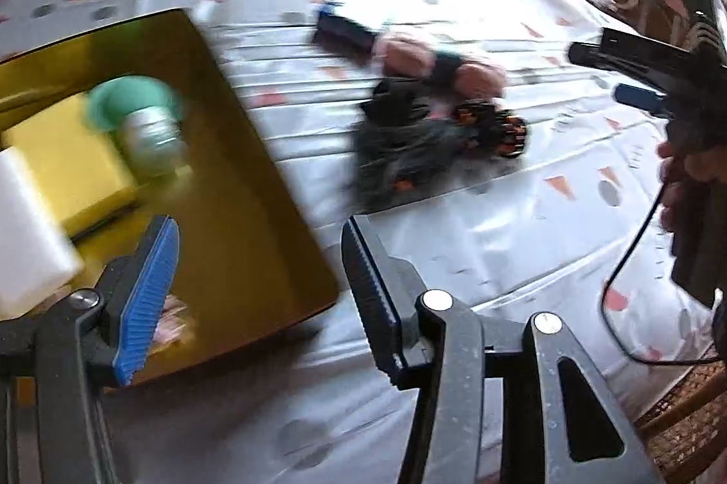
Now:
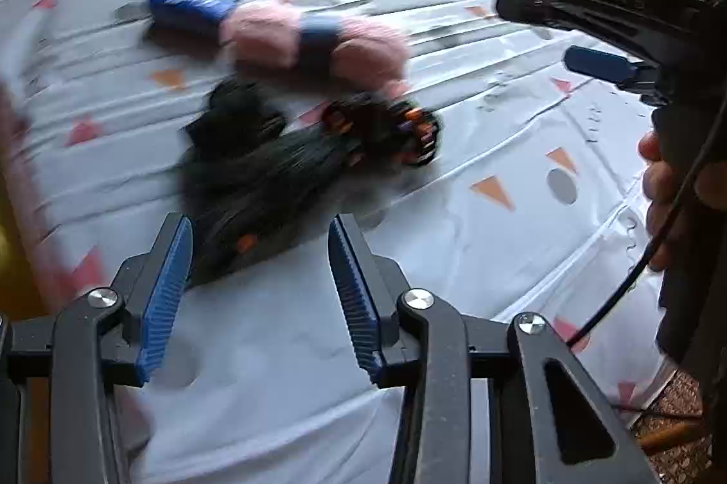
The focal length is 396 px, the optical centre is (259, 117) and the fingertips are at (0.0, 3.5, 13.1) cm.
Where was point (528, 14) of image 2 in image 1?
[586, 60]
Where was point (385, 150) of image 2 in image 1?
[492, 141]
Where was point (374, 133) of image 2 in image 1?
[487, 127]
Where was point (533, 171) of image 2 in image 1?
[588, 178]
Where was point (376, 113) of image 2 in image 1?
[490, 113]
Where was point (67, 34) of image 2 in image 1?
[241, 25]
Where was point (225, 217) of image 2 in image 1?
[396, 164]
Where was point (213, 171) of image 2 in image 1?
[386, 133]
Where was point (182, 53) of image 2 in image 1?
[341, 56]
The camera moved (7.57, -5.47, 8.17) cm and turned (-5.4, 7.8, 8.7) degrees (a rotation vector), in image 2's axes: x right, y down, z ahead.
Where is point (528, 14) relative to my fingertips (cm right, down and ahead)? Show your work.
Same point in image 1: (586, 60)
Lens distortion: too large to triangulate
Estimated depth ≈ 15.8 cm
Right of the camera ≈ 13.4 cm
Down from the camera ≈ -5.1 cm
Offset = (right, down, depth) - fingertips = (13.4, -5.1, 15.8) - (0.0, 3.5, 13.1) = (13.4, -8.6, 2.7) cm
Between the fingers? no
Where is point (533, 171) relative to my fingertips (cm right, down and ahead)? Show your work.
Same point in image 1: (588, 178)
Lens distortion: too large to triangulate
Estimated depth ≈ 23.6 cm
Right of the camera ≈ 20.0 cm
Down from the camera ≈ 3.9 cm
Offset = (right, down, depth) - fingertips = (20.0, 3.9, 23.6) - (0.0, 3.5, 13.1) = (20.0, 0.4, 10.5) cm
Between the fingers? no
